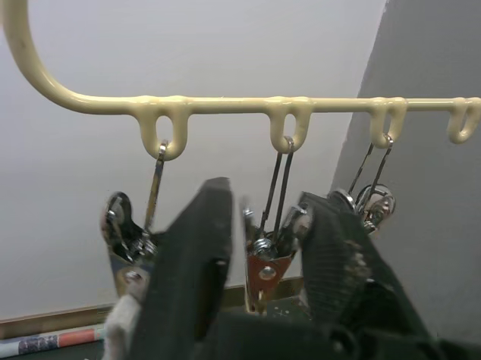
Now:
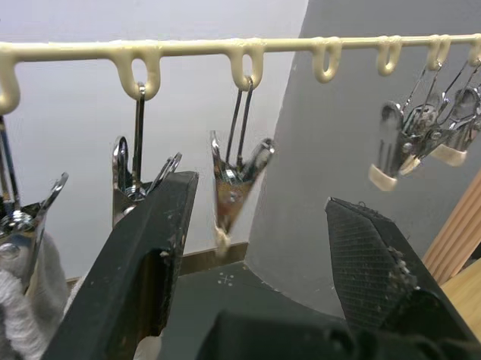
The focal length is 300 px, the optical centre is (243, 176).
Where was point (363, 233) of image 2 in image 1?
on the gripper
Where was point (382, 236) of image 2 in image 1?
on the gripper
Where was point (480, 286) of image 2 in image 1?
out of view
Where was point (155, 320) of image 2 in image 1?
on the gripper
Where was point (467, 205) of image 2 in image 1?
out of view
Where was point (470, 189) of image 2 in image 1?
out of view
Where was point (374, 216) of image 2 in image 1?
on the gripper
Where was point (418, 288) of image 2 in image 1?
on the gripper
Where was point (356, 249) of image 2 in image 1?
on the gripper
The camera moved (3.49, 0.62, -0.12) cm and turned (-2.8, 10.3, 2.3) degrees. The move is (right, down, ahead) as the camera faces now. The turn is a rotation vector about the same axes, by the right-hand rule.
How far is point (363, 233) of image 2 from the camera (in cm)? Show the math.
Same point in image 1: it moves with the camera, so can't triangulate
Depth by eye ≈ 8.2 cm
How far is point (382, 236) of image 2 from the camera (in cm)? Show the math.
Same point in image 1: it moves with the camera, so can't triangulate
Depth by eye ≈ 7.5 cm
